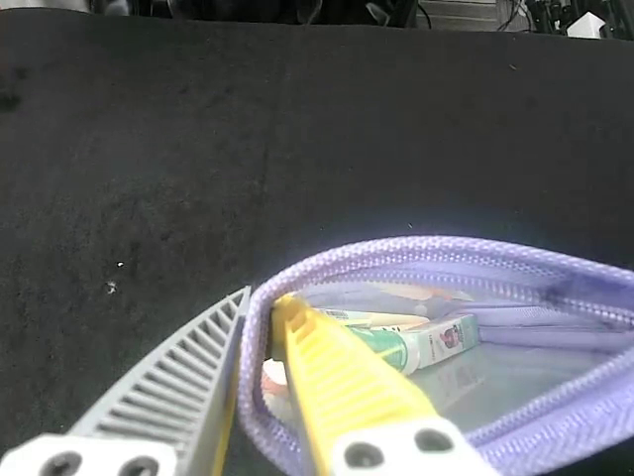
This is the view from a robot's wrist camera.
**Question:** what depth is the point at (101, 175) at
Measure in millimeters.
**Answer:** about 320mm

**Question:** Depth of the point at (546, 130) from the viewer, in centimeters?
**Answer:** about 31.4cm

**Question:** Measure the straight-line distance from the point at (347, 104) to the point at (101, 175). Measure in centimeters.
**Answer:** about 18.3cm

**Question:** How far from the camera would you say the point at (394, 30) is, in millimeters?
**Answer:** about 347mm

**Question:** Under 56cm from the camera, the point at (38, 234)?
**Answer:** yes

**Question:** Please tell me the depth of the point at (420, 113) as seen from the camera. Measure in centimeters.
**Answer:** about 32.4cm

